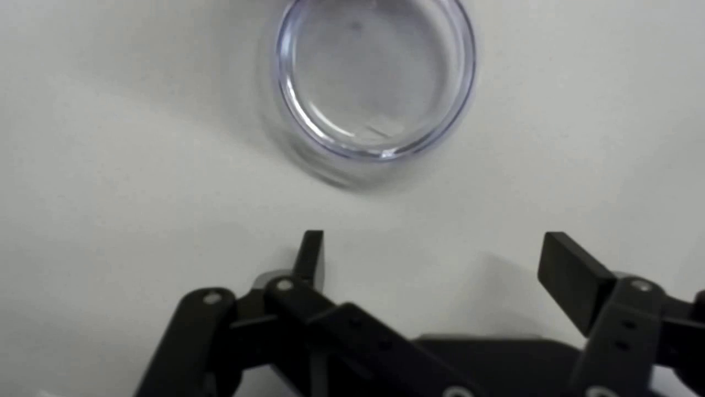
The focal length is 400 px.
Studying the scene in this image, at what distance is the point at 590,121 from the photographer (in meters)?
0.179

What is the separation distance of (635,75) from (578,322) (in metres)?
0.116

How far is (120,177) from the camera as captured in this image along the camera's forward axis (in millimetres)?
165

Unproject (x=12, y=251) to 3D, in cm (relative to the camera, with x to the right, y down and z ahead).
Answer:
(-14.1, 2.1, 16.7)

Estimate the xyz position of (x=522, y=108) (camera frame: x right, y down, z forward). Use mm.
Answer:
(73, -40, 175)

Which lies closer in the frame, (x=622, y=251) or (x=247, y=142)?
(x=247, y=142)

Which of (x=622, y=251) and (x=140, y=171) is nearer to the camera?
(x=140, y=171)

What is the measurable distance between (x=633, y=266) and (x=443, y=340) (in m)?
0.149

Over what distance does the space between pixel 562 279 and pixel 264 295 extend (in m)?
0.103

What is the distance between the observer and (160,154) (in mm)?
164

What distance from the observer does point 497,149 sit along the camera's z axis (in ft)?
0.582

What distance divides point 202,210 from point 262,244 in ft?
0.095

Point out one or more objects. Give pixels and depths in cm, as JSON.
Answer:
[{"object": "lid", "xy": [378, 71], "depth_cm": 16.6}]

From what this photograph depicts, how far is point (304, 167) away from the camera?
0.560 feet

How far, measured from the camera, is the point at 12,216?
0.164 m

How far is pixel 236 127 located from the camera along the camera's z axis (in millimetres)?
165

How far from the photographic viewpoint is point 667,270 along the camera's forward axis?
0.197 m

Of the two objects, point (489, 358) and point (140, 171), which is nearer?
point (489, 358)
